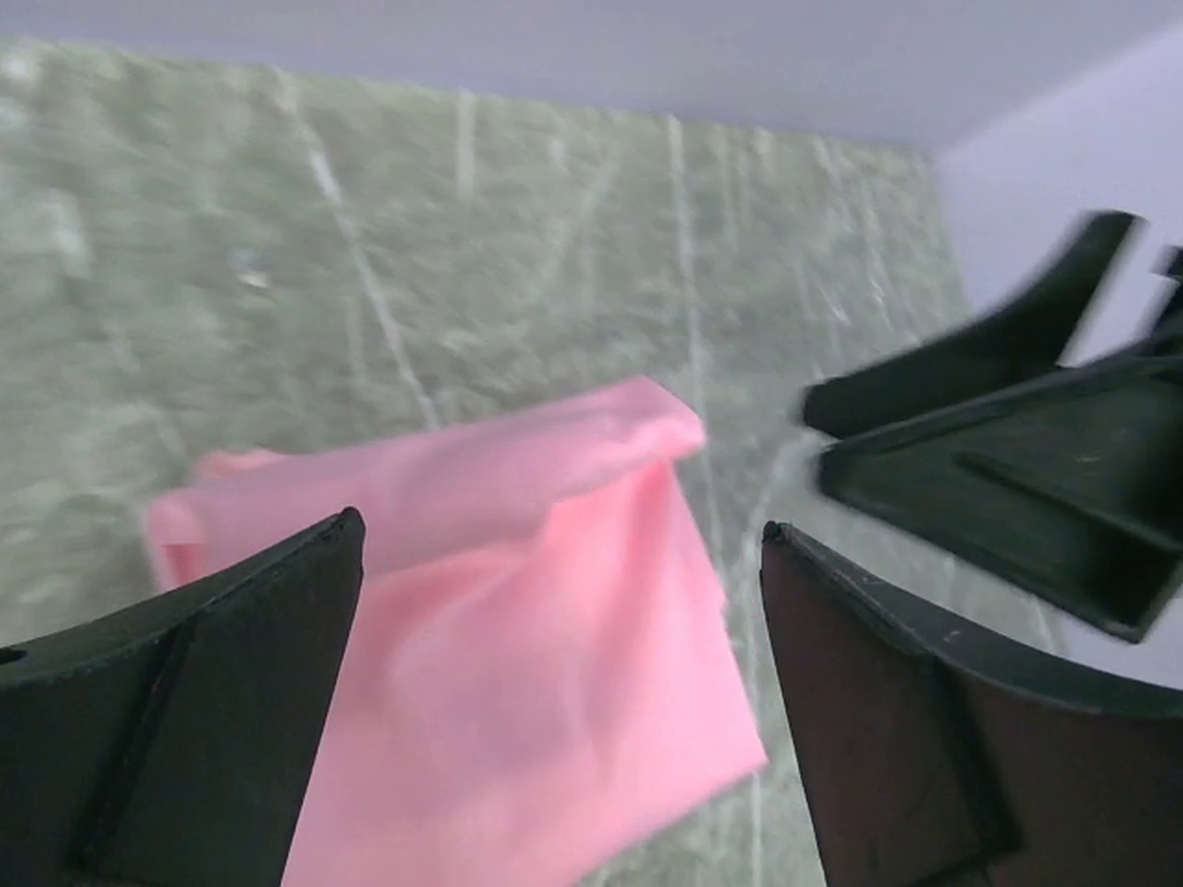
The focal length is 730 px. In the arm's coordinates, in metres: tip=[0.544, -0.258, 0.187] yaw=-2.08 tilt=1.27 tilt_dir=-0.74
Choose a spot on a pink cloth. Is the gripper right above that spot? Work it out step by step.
Pink cloth: at (540, 703)
Spot straight below the gripper: (322, 597)
Error right in the image ≈ 0.078 m
Error up in the image ≈ -0.038 m
Image right, in the arm's axes = (cos(yaw), sin(yaw)) = (cos(-2.08), sin(-2.08)) = (-0.487, -0.873)
Image up, in the arm's axes = (-sin(yaw), cos(yaw)) = (0.873, -0.487)
Move = error right × image right + error up × image up = 0.078 × (-0.487, -0.873) + (-0.038) × (0.873, -0.487) = (-0.071, -0.050) m
Target = tip + move = (0.544, -0.258) + (-0.071, -0.050) = (0.473, -0.308) m
Distance to move = √((-0.071)² + (-0.050)²) = 0.087 m
Lined up (within 0.02 m)? 0.087 ≥ 0.02, so no
